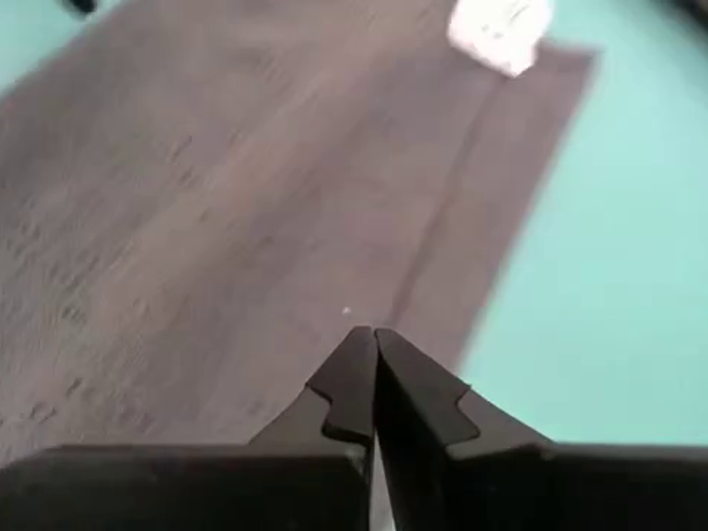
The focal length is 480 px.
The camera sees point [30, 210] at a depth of 20.0cm.
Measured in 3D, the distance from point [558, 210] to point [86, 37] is 25.1cm.
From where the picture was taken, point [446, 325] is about 19.1cm away.
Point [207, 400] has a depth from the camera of 17.0cm.
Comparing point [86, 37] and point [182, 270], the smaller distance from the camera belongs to point [182, 270].
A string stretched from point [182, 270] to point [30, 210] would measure 7.6cm.
